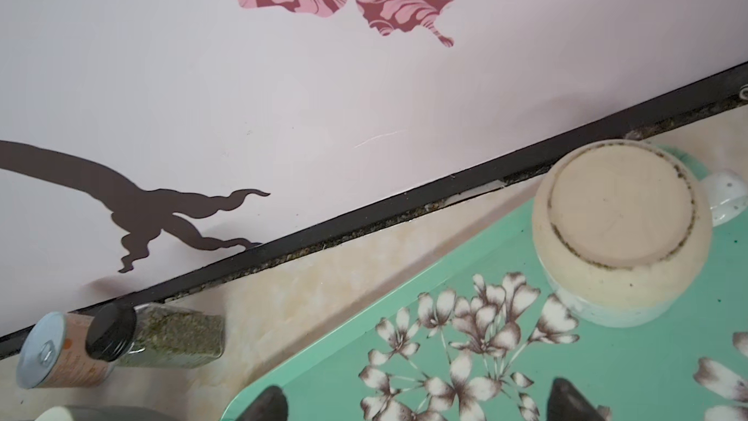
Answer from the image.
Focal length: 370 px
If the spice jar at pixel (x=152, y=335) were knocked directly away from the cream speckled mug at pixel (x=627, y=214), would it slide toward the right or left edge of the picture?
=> left
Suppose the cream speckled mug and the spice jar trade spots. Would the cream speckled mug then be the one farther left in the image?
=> yes
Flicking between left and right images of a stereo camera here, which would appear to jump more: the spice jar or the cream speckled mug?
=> the cream speckled mug
